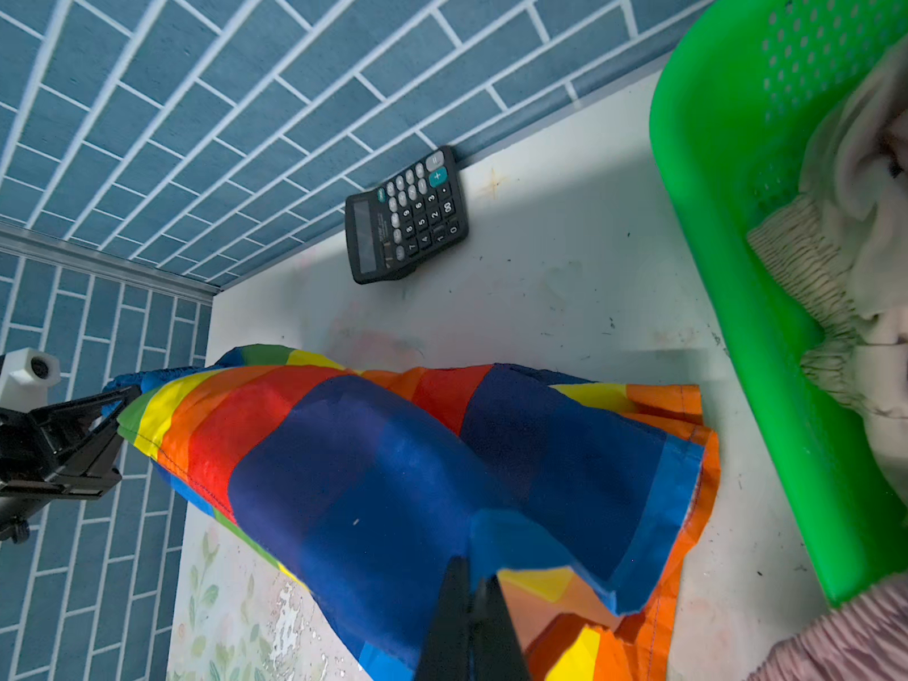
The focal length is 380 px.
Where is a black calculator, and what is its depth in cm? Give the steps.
Position in the image: (408, 218)
Opposite edges: (348, 252), (461, 191)
Apparent size = sqrt((461 - 348)**2 + (252 - 191)**2) = 128 px
Physical size ~ 15.0 cm
Depth = focal length * physical size / apparent size = 380 * 15.0 / 128 = 44.5 cm
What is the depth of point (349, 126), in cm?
40.7
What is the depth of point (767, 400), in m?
0.17
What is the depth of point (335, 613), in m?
0.12
